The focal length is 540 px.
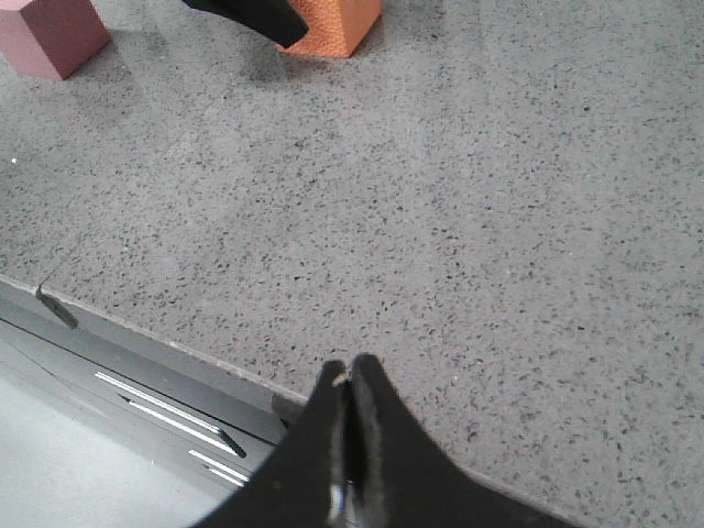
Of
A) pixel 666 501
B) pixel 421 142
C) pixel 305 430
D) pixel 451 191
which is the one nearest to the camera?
pixel 305 430

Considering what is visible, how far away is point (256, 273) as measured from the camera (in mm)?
278

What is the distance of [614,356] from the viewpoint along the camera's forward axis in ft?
0.72

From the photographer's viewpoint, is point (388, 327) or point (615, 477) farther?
point (388, 327)

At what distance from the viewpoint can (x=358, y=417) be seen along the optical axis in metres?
0.09

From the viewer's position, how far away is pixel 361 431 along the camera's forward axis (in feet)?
0.29

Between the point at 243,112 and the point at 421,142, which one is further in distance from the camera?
the point at 243,112

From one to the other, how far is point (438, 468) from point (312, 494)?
18 mm

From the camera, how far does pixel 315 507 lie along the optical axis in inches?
2.52

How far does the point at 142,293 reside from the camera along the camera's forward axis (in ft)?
0.93

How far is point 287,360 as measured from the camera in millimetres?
244

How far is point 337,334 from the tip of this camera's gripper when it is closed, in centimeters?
13.1

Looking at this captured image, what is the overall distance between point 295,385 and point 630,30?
31.0 cm

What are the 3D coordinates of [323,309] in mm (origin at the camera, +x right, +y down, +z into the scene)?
(-12, 28, 257)

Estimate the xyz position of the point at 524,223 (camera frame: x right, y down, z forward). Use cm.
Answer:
(8.7, -1.4, 26.9)

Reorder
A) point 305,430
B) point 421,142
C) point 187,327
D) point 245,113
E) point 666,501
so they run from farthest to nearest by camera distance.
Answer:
point 245,113, point 421,142, point 187,327, point 666,501, point 305,430

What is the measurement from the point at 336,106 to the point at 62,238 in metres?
0.19

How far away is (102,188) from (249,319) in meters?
0.15

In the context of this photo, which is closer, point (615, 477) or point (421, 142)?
point (615, 477)

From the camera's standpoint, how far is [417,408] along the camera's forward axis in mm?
220

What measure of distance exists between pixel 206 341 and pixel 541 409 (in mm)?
151

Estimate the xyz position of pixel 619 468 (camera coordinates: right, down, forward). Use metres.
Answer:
(0.096, 0.077, 0.194)

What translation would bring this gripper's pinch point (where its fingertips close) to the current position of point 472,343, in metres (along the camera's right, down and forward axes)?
(0.050, 0.008, 0.117)

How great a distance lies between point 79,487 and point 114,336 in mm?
951

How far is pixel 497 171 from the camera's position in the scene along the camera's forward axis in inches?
11.58

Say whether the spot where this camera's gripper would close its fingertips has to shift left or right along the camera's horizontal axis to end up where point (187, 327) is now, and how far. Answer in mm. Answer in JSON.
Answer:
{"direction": "left", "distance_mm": 81}

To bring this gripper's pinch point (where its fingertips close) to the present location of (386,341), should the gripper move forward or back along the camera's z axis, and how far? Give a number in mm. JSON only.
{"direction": "forward", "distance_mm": 125}
